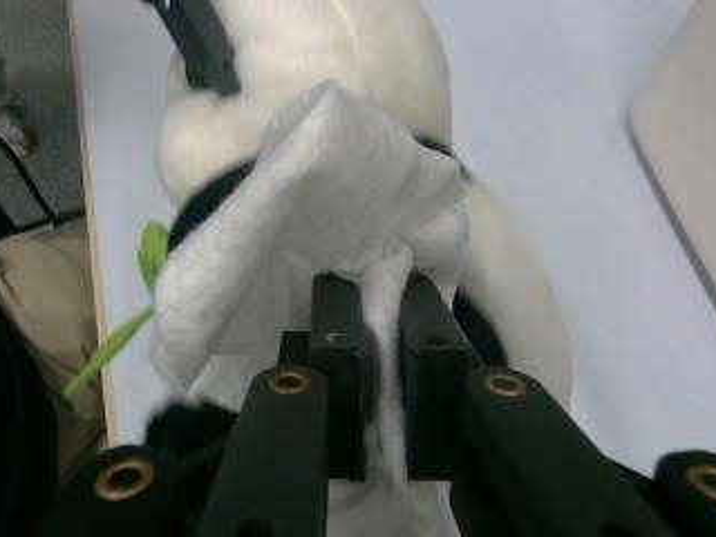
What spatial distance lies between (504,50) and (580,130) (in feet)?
0.25

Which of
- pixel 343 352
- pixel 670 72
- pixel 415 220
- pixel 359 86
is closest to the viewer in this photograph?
pixel 343 352

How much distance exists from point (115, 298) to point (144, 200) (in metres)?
0.06

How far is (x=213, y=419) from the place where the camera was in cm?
9.5

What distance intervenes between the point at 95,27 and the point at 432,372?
39.1 centimetres

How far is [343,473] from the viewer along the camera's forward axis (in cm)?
7.6

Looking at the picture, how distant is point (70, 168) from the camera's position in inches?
43.25

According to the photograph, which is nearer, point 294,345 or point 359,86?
point 294,345

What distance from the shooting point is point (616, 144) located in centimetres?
30.0

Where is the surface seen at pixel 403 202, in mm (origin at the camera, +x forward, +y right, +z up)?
(98, 9, 13)

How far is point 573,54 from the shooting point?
12.94 inches

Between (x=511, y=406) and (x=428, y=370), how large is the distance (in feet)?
0.04

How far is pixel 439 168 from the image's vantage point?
9.9 cm

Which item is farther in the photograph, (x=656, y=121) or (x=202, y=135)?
(x=656, y=121)

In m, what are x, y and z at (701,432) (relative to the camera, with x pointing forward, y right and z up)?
(0.234, 0.156, -0.075)

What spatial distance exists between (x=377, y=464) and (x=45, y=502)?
34.2 cm

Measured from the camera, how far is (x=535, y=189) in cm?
28.7

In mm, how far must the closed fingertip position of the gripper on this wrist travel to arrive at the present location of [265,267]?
29

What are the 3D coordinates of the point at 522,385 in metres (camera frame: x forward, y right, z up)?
(0.070, 0.023, -0.017)

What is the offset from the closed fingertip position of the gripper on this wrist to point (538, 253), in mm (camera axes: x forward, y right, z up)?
(159, 97, 14)

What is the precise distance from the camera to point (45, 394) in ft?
1.11

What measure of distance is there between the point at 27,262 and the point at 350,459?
0.39 meters

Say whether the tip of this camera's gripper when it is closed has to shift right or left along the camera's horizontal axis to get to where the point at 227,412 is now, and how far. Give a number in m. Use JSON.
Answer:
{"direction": "left", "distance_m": 0.026}

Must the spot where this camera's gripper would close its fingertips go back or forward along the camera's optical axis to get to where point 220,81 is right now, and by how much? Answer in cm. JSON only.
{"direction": "forward", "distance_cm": 3.9}

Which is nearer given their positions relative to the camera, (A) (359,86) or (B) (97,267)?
(A) (359,86)

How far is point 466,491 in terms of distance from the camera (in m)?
0.07

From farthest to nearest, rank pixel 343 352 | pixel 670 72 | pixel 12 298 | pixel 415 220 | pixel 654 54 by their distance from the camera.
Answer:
pixel 12 298, pixel 654 54, pixel 670 72, pixel 415 220, pixel 343 352
